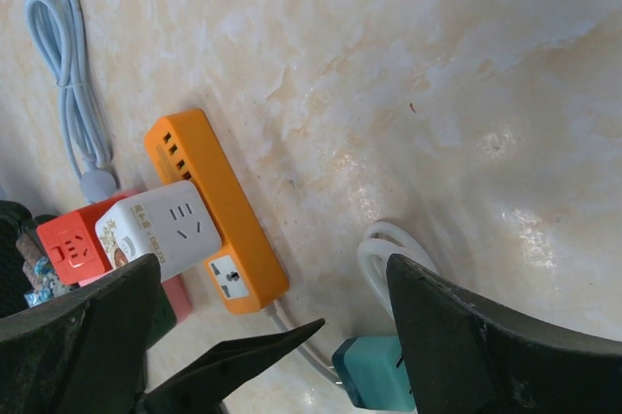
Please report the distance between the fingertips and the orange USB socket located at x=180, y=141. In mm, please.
About 150 mm
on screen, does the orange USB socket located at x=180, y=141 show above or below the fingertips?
Above
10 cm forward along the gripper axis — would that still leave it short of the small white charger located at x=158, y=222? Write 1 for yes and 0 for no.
0
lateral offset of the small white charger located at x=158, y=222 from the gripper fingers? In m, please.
Left by 0.075 m
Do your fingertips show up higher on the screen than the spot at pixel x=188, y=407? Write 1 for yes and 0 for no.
1
